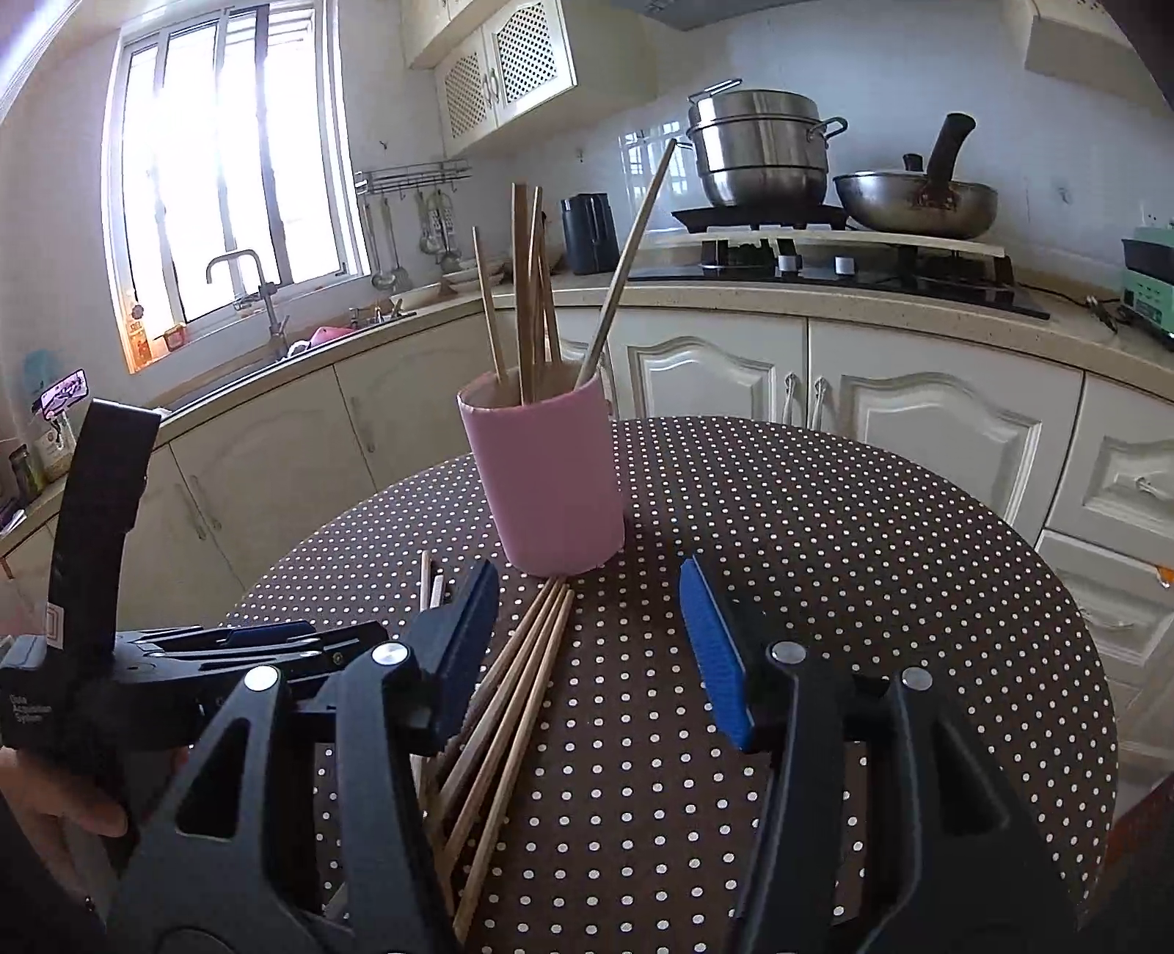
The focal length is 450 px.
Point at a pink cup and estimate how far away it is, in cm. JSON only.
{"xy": [544, 459], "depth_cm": 22.6}
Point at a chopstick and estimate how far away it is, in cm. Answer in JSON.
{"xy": [613, 306], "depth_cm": 23.2}
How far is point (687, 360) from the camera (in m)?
0.738
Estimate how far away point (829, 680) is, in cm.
6.5
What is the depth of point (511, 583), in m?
0.261
